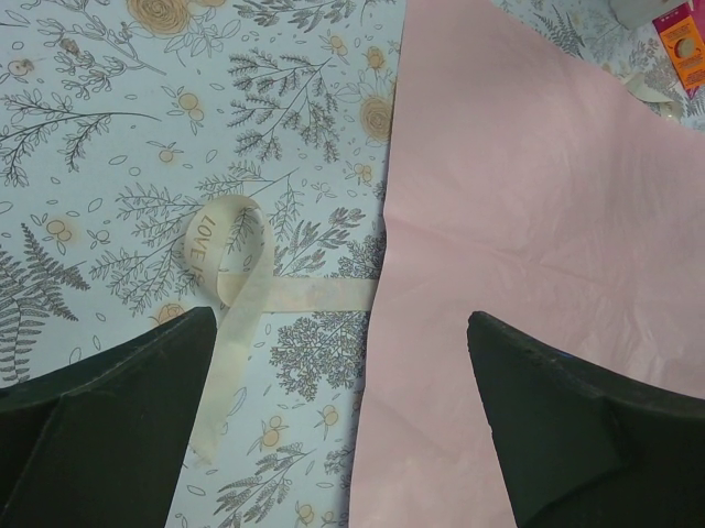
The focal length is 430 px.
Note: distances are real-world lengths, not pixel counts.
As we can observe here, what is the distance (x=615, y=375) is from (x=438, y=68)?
1.260ft

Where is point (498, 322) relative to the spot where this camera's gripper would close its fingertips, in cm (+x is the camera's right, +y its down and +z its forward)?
(4.7, -0.2, -2.2)

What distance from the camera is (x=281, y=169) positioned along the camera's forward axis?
0.320m

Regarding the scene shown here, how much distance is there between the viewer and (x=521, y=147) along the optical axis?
1.492 ft

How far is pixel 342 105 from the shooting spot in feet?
1.152

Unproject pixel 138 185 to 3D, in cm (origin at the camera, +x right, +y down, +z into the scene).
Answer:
(-13.0, -5.2, 27.1)

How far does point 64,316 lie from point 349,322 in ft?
0.619

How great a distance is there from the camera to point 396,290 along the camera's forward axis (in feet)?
1.155

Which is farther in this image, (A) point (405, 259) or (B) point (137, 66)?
(A) point (405, 259)

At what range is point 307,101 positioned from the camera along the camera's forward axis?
13.24 inches

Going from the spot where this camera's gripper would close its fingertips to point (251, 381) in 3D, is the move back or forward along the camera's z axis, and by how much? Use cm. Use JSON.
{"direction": "forward", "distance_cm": 14.5}

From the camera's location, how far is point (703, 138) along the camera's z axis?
2.114 ft

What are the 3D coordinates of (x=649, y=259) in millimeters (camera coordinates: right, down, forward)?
(399, -12, 557)

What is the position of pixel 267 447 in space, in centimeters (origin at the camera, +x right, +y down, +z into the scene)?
(-5.3, 12.3, 29.5)

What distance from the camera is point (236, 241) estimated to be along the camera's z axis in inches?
11.72

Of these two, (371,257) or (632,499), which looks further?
(371,257)

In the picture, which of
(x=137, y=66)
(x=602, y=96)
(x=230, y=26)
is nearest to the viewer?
(x=137, y=66)

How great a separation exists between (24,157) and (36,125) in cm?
2.0

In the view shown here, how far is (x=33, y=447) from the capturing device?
64 mm

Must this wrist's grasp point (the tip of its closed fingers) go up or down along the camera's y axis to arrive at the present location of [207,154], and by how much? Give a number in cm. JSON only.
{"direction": "up", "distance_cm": 9.6}

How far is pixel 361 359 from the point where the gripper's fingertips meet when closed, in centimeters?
19.6

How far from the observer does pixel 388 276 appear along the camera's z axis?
0.349m

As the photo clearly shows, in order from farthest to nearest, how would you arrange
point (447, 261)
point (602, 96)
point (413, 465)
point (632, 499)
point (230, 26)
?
point (602, 96)
point (447, 261)
point (413, 465)
point (230, 26)
point (632, 499)

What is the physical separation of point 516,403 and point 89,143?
27.2 centimetres

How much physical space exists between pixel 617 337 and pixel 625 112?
0.294 metres

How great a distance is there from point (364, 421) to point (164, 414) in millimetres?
239

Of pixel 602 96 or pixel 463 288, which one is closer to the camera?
pixel 463 288
